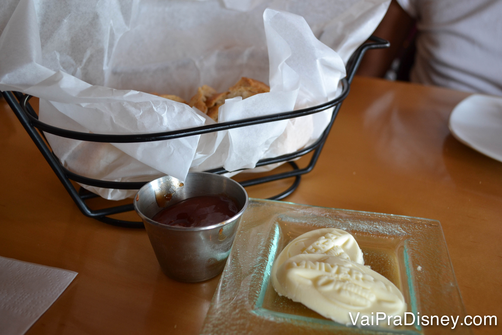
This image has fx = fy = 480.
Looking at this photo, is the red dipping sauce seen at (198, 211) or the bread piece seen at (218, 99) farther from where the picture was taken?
Probably the bread piece.
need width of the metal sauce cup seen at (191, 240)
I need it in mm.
Around 55 millimeters across.
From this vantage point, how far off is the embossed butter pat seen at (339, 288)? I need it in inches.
Around 8.3 inches.
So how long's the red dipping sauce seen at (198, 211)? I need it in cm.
My estimate is 4.5 centimeters.
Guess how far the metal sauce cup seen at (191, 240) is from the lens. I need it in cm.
I'd estimate 22.8 centimeters.
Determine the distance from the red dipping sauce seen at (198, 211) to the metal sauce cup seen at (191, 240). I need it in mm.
Around 25 millimeters, point to point.
